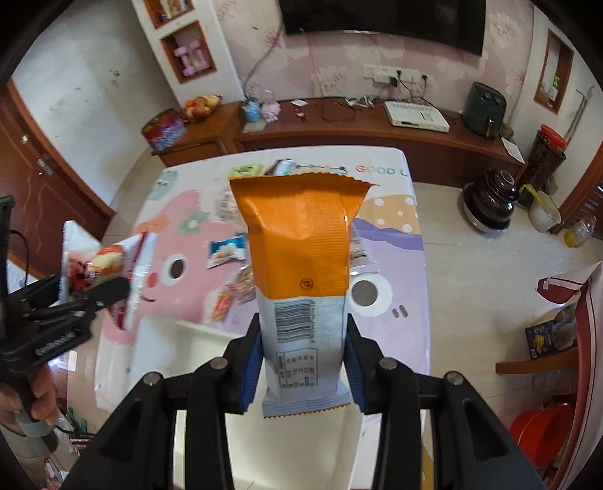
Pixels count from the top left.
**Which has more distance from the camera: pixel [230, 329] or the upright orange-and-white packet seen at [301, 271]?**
pixel [230, 329]

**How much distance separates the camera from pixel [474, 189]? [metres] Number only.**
0.969

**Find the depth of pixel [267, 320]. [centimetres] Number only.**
9.1

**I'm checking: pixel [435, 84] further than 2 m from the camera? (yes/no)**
No.

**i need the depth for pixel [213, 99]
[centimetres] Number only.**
99.2

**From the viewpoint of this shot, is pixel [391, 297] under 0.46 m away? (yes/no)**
Yes.

